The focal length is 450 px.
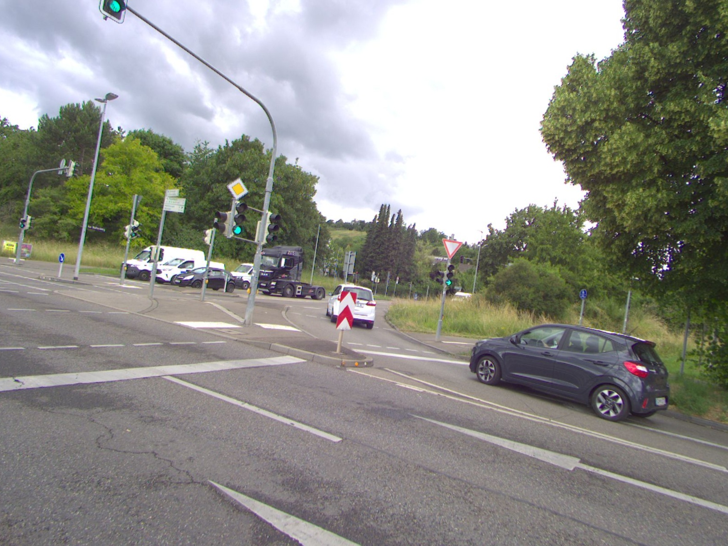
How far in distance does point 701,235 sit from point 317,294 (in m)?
29.1

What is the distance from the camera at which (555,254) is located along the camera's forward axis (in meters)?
32.3

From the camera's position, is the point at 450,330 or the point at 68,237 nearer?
the point at 450,330

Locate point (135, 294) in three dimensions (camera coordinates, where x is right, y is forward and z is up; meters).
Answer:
(-9.25, 18.38, -0.84)

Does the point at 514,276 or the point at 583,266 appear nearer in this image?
the point at 514,276

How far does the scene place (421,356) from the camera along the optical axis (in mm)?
12342

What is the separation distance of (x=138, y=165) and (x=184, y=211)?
38.7 metres

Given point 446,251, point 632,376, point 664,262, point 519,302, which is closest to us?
point 632,376

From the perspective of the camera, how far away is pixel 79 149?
51699 mm

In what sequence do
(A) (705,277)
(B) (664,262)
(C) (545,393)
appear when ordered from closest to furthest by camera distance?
(C) (545,393) → (A) (705,277) → (B) (664,262)

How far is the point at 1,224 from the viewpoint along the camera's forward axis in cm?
5258

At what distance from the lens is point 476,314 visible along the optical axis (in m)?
25.2

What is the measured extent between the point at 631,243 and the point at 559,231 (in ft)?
77.3

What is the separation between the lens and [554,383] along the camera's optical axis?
319 inches

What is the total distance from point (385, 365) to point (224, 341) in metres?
3.43

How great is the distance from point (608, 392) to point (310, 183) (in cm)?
5705

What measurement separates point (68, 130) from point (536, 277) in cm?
4936

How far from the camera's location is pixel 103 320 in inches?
397

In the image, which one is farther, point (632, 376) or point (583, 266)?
point (583, 266)

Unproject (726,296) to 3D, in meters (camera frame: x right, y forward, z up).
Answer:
(9.12, 11.04, -0.57)

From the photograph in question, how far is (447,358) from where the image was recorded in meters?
13.1

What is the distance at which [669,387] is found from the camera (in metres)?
7.43

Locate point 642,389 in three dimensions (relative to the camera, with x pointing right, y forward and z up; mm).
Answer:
(4483, 7077, -1806)
